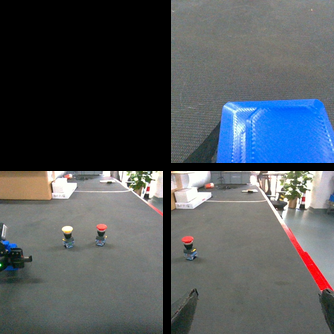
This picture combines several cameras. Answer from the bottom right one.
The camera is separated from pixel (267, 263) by 54 centimetres.
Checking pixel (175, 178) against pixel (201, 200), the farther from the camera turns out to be pixel (201, 200).
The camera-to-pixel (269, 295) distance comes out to 40 centimetres.
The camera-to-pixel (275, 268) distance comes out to 51 centimetres.
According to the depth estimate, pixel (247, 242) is 69 centimetres from the camera.
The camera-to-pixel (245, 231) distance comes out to 81 centimetres.
